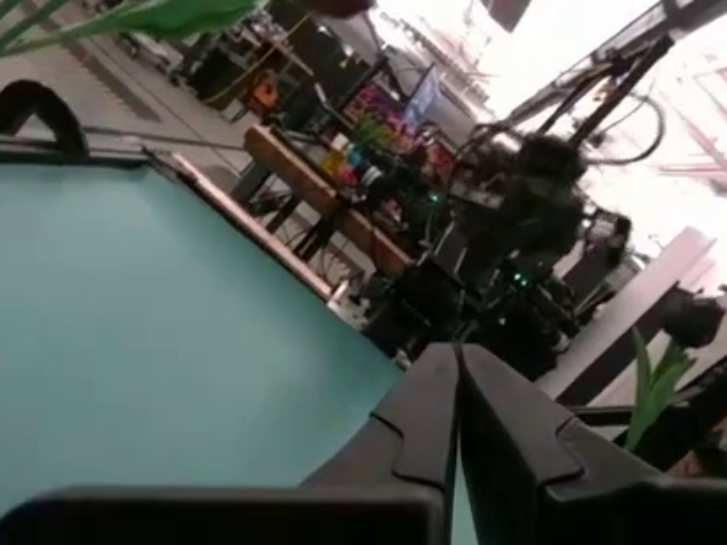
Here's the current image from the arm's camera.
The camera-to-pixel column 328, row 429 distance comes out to twenty inches.
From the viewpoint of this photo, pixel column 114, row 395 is fourteen inches away.
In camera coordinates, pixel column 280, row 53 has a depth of two hundred twelve inches.
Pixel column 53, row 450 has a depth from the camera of twelve inches.
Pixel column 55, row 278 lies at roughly seventeen inches from the camera.
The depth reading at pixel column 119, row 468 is thirteen inches.
